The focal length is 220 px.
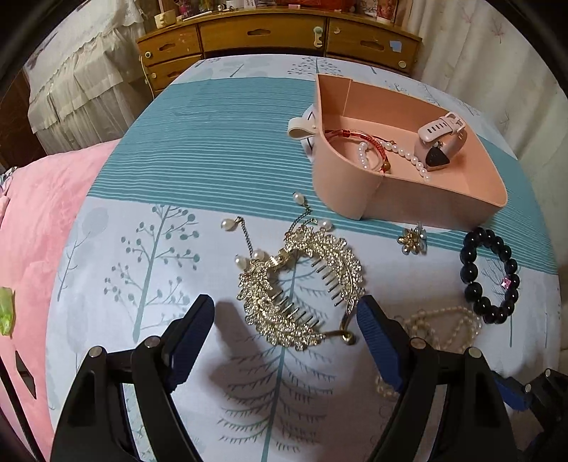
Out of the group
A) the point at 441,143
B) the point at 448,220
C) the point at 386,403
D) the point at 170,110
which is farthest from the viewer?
the point at 170,110

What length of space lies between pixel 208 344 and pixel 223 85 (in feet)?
1.000

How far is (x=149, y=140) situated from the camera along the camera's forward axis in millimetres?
193

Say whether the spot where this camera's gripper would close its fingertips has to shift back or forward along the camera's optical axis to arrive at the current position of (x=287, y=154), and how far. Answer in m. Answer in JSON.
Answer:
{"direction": "forward", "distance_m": 0.043}

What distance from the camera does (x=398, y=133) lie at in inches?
7.42

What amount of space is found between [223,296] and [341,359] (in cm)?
8.0

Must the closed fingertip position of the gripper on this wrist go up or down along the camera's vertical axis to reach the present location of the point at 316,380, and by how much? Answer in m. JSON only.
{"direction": "down", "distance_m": 0.044}

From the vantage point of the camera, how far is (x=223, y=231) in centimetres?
14.4

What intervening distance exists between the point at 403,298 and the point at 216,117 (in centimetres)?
24.0

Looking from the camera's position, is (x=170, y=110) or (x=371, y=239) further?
(x=170, y=110)

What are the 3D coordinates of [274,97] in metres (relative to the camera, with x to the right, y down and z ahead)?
(-0.009, -0.169, 0.216)

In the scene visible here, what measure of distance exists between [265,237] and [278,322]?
55mm

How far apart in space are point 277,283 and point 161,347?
0.077m

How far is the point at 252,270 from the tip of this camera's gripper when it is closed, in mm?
25

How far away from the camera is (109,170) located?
0.584ft

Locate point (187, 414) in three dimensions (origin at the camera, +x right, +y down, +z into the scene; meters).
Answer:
(-0.059, 0.108, 0.094)

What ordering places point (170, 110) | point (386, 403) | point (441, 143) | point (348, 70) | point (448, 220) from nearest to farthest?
point (386, 403) < point (448, 220) < point (441, 143) < point (170, 110) < point (348, 70)

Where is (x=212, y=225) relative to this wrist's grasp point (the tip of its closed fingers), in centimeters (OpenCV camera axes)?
(-4.9, -4.6, 1.6)

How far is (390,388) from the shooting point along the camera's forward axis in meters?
0.099

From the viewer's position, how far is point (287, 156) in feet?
0.566

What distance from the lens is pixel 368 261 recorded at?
0.134m

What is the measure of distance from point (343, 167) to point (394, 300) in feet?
0.288

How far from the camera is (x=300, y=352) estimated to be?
0.112 meters

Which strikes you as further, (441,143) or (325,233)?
(441,143)

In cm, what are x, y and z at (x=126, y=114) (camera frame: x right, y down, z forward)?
(-80.3, -65.3, 76.7)

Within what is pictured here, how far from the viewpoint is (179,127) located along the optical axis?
0.198 metres
